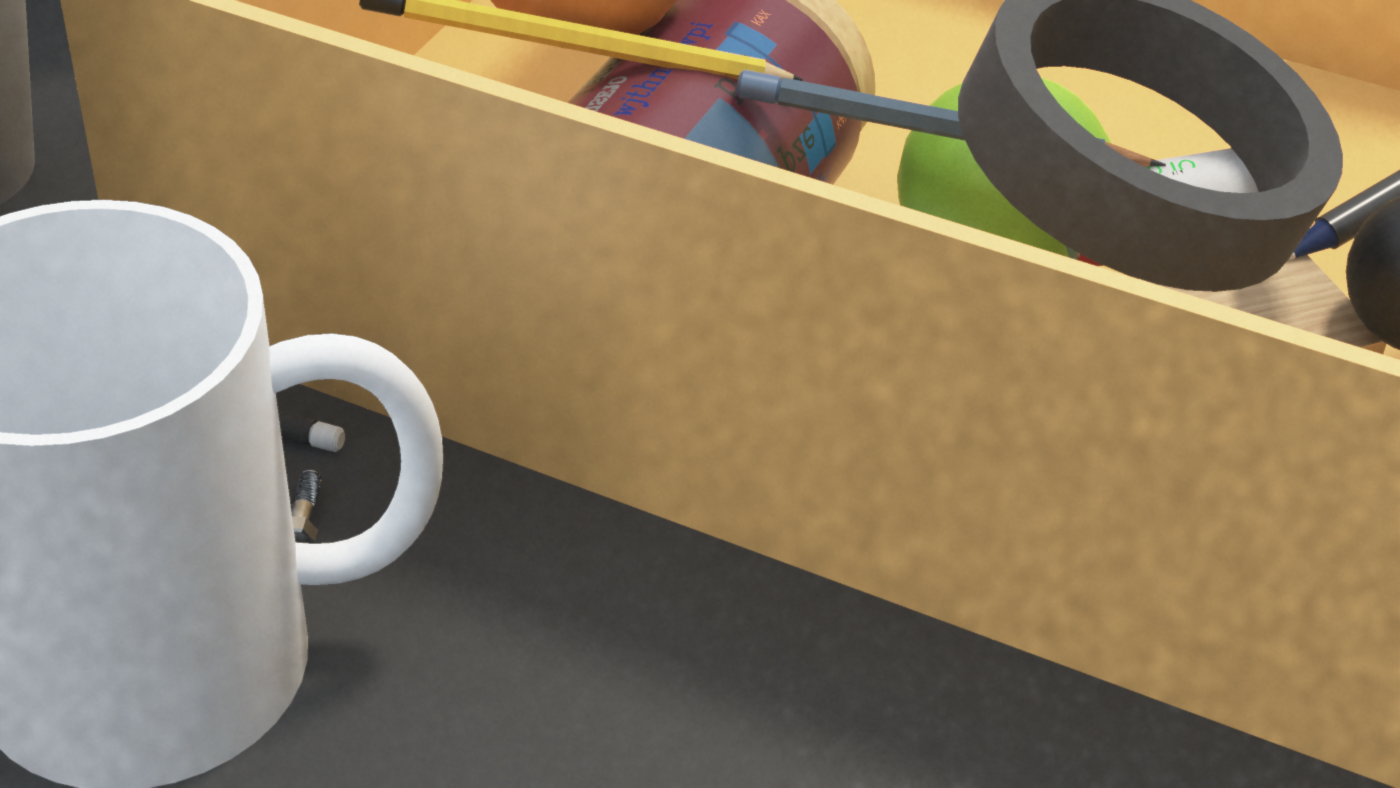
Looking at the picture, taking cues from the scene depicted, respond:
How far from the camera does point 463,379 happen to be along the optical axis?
588 mm

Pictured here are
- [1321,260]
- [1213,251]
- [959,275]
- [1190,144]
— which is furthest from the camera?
[1190,144]

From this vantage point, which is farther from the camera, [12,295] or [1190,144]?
[1190,144]

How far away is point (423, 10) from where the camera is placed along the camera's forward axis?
1.929ft

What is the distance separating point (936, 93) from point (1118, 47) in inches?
5.96

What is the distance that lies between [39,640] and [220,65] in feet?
0.52

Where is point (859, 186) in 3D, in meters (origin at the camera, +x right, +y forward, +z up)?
(0.050, 0.694, 0.066)

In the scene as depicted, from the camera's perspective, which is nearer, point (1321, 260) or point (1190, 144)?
point (1321, 260)

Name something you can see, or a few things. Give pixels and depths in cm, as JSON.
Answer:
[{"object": "pencil", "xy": [573, 36], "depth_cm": 59.3}]

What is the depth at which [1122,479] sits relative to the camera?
506 mm

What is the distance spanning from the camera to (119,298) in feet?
1.69

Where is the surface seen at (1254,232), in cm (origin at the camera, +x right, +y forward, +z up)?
(13.2, 52.4, 3.9)

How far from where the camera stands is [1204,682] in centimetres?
53.4

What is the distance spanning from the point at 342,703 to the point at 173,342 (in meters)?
0.10

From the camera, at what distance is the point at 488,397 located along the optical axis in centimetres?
58.8

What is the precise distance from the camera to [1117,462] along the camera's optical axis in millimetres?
503

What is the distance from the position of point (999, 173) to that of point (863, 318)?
5.6cm

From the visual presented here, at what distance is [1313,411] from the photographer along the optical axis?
470 mm
